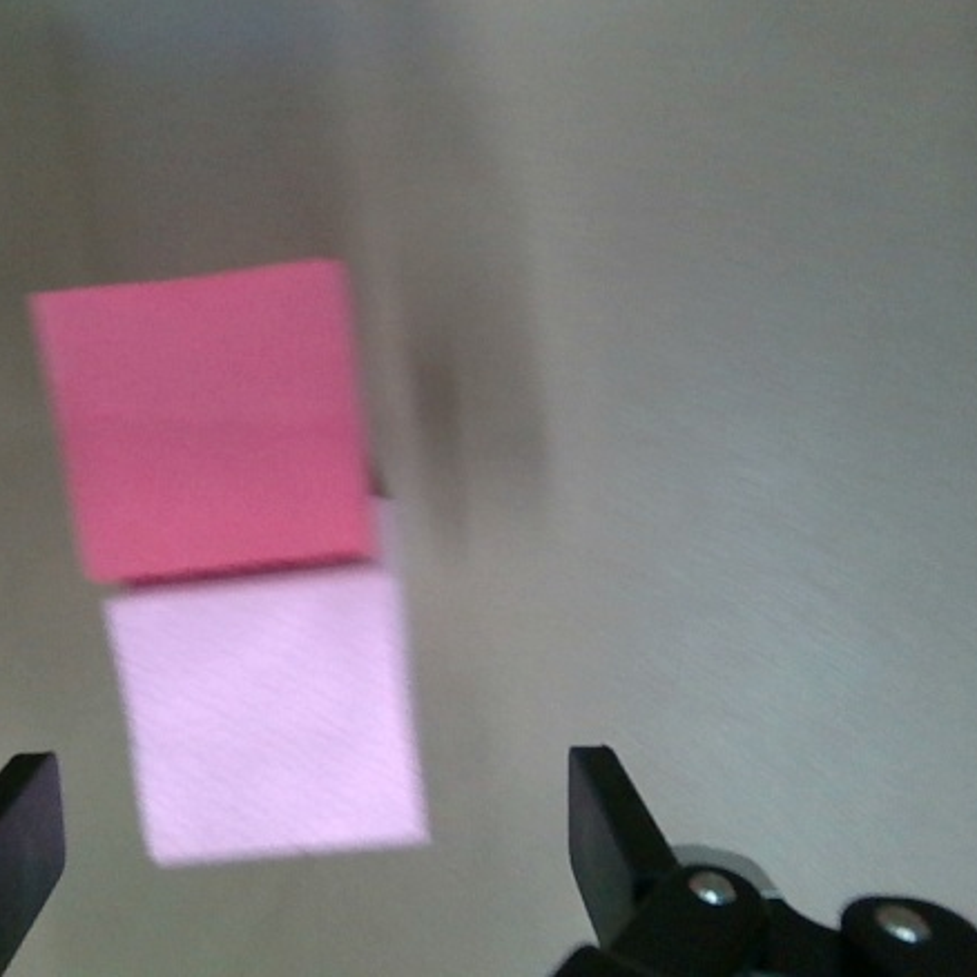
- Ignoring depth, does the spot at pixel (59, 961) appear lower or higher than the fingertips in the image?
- The spot at pixel (59, 961) is lower in the image.
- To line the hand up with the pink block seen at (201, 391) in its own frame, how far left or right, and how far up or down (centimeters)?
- It's 2 cm to the left and 7 cm up in the gripper's frame.
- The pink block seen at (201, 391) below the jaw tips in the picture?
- No.
